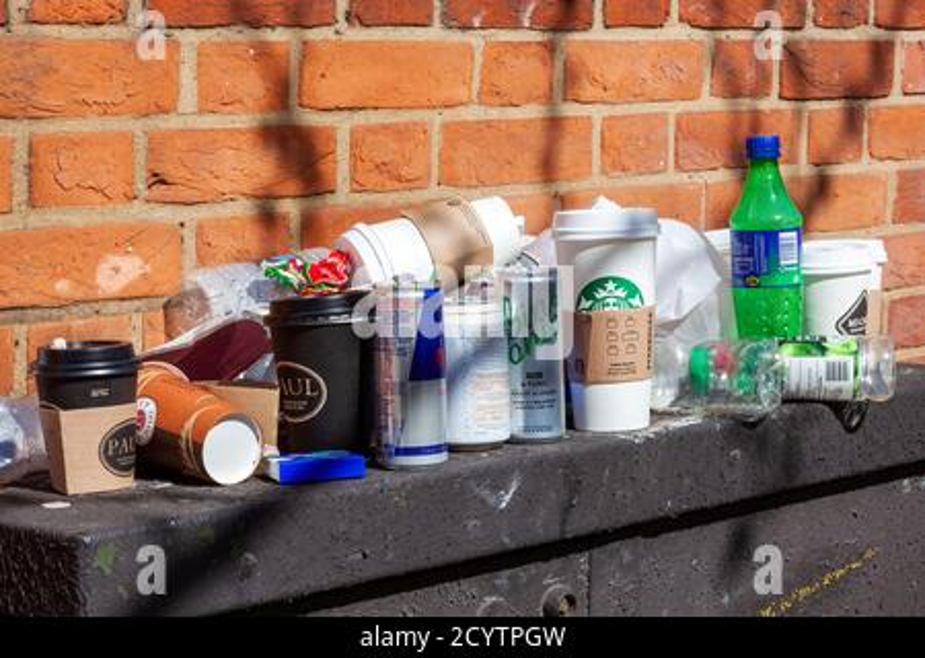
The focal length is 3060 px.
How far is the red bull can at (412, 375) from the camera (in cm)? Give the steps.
Edges: (407, 284), (412, 467)
Actual size ~ 21.6 cm
Size in pixels = sqrt((412 - 407)**2 + (467 - 284)**2) = 183 px
Distance from the camera = focal length * actual size / size in pixels = 3060 * 21.6 / 183 = 361.2 cm
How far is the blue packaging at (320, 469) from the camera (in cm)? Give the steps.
Edges: (261, 471), (367, 462)
Actual size ~ 12.1 cm
Size in pixels = sqrt((367 - 261)**2 + (471 - 462)**2) = 106 px
Distance from the camera = focal length * actual size / size in pixels = 3060 * 12.1 / 106 = 349.3 cm
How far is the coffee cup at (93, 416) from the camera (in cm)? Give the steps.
Edges: (86, 340), (86, 494)
Actual size ~ 17.0 cm
Size in pixels = 494 - 340 = 154 px
Distance from the camera = focal length * actual size / size in pixels = 3060 * 17.0 / 154 = 337.8 cm
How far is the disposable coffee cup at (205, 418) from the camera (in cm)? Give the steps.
Edges: (137, 403), (262, 456)
Actual size ~ 15.6 cm
Size in pixels = sqrt((262 - 137)**2 + (456 - 403)**2) = 136 px
Distance from the camera = focal length * actual size / size in pixels = 3060 * 15.6 / 136 = 351.0 cm
